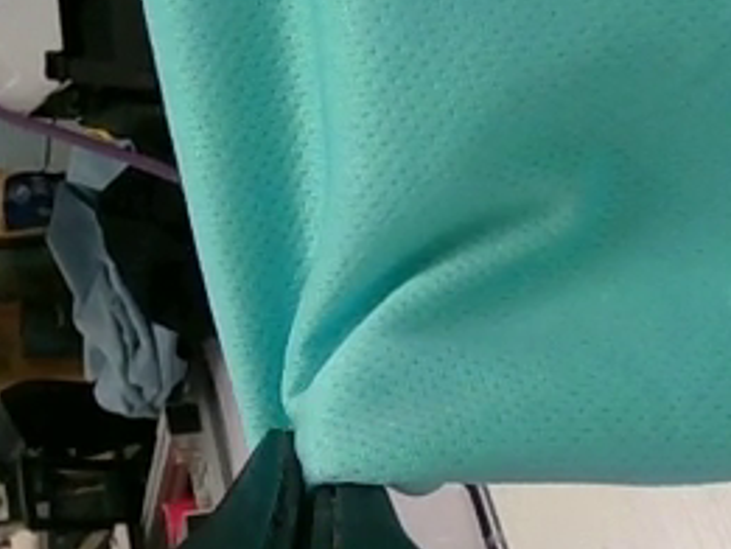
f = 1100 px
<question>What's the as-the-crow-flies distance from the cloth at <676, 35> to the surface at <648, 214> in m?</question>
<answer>roughly 0.025 meters</answer>
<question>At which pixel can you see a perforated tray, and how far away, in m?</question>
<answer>not in this picture</answer>
